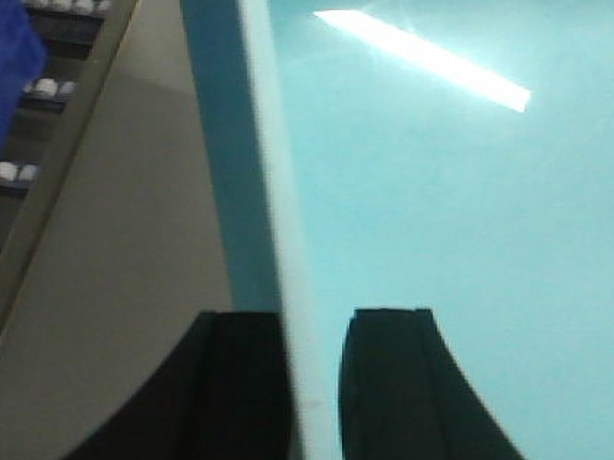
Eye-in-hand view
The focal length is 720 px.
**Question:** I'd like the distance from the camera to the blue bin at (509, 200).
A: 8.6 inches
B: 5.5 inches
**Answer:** A

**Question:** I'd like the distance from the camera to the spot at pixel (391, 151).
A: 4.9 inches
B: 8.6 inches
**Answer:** B

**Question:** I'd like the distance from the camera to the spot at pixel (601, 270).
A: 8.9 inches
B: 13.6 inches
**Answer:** A

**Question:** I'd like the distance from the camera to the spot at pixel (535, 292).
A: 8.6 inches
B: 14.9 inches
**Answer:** A

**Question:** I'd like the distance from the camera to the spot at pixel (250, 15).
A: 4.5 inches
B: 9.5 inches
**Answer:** A

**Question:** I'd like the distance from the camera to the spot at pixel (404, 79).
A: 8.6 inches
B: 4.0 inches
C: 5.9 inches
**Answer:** A

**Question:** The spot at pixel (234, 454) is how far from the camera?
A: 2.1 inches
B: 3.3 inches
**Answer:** B

